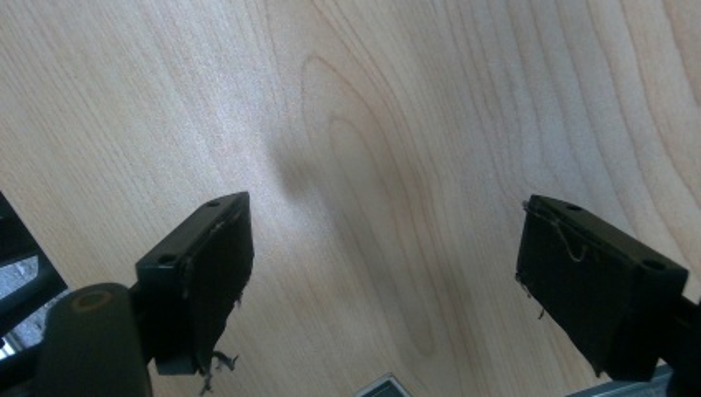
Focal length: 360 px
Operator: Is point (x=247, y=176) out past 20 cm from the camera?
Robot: no
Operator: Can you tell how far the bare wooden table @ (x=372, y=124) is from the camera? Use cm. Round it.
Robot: about 13 cm
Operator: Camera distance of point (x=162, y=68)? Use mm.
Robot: about 120 mm
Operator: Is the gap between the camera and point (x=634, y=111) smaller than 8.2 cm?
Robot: no
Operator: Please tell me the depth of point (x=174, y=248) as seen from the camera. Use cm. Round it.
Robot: about 7 cm
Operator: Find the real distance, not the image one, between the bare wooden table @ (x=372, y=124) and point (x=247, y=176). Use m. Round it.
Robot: about 0.05 m
